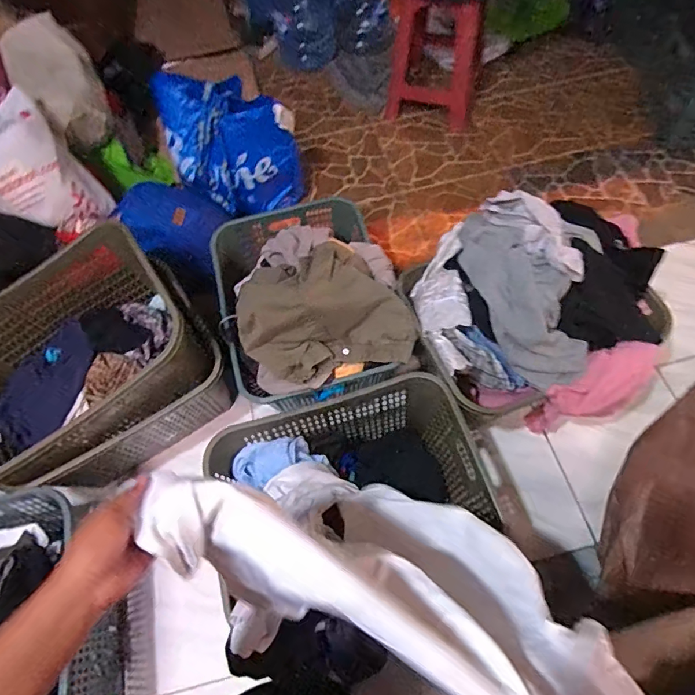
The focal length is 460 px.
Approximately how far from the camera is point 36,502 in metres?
1.06

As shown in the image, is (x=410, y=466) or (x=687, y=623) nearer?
(x=687, y=623)

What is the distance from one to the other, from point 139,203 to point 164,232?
100 mm

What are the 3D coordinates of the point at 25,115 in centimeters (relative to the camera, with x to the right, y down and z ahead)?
(-83.9, -60.5, 120.8)

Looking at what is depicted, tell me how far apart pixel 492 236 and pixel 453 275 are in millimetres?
118

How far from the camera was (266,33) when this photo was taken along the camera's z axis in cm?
199.0

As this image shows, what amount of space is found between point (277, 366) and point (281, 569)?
660 mm

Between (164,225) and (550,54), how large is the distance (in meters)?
1.73

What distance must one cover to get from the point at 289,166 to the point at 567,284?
971 mm

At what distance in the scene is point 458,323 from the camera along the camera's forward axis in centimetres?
102.1

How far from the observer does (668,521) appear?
0.79 m

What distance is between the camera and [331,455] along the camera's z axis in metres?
1.14

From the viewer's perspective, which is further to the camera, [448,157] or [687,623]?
[448,157]

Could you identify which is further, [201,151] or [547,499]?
[201,151]

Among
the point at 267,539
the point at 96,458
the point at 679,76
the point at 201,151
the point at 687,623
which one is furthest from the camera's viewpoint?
the point at 679,76

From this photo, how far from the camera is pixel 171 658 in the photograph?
3.764 ft

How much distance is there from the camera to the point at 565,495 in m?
1.21

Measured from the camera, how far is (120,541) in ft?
1.41

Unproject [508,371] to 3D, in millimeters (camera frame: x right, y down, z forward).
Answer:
(373, 56, 1070)

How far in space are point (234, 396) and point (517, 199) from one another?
0.95 metres

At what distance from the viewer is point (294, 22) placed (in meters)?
1.93

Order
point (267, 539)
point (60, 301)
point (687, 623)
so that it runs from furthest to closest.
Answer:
point (60, 301) → point (687, 623) → point (267, 539)

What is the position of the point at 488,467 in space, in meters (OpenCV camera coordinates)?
(0.381, 0.324, 1.248)
